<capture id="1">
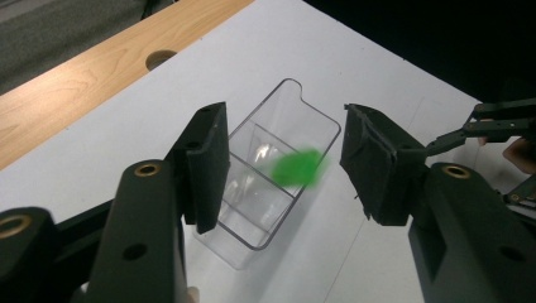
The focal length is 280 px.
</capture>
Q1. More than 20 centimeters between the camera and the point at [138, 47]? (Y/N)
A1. Y

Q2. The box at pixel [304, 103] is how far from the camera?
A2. 23.3 centimeters

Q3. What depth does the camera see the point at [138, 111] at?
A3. 29.9 centimeters

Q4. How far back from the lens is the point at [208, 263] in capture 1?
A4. 23.6 centimeters

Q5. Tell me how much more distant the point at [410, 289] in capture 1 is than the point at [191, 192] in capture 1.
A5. 17.1 centimeters

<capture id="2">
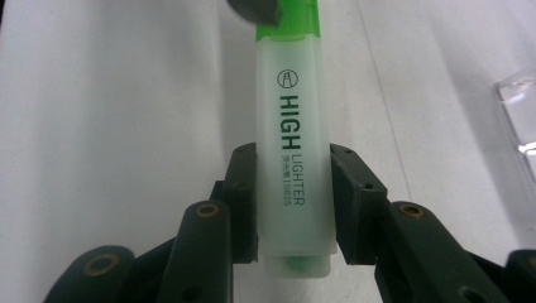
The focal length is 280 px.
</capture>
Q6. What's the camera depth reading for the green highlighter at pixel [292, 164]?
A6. 7.6 centimeters

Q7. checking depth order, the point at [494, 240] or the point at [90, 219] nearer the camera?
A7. The point at [90, 219]

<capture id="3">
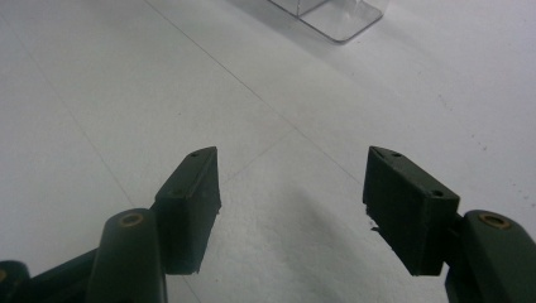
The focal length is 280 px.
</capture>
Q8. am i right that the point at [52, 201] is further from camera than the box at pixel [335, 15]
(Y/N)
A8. N

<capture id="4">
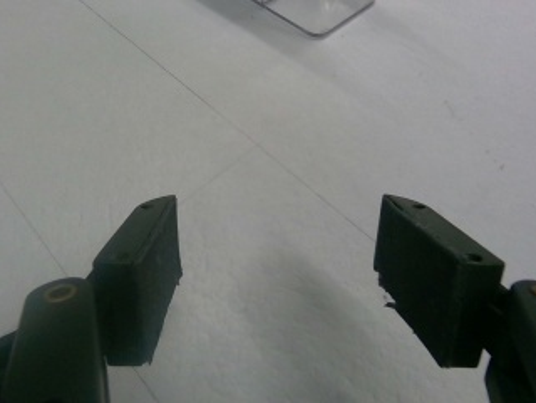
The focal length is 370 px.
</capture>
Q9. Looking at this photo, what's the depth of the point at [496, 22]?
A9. 22.2 centimeters

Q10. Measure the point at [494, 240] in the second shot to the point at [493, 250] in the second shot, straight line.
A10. 0.5 centimeters

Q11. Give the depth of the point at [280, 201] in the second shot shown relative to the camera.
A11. 7.3 centimeters

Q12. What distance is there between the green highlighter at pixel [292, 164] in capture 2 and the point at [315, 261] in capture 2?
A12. 2.6 centimeters

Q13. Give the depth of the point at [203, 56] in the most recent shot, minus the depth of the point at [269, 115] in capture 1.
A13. -4.5 centimeters

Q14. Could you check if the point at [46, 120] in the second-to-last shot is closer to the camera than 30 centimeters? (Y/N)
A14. Y

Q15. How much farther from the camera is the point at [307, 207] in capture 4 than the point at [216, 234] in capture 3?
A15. 2.1 centimeters

